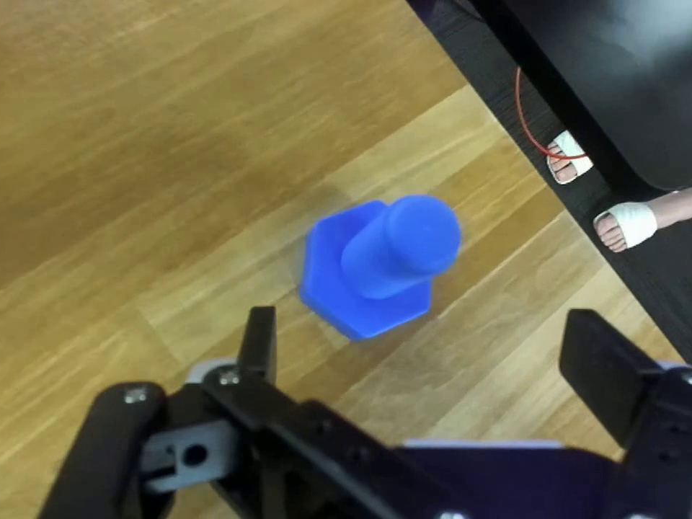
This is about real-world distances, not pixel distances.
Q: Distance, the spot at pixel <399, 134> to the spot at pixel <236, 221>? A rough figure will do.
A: 8 centimetres
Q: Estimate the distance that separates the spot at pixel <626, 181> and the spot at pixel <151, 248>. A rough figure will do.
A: 20 centimetres
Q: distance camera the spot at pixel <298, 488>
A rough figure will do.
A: 10 centimetres
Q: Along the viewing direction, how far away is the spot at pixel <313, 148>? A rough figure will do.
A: 20 centimetres
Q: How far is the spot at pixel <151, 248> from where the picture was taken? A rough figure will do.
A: 18 centimetres
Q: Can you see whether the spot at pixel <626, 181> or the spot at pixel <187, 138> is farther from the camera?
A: The spot at pixel <626, 181>
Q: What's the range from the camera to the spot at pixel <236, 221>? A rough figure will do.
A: 19 centimetres
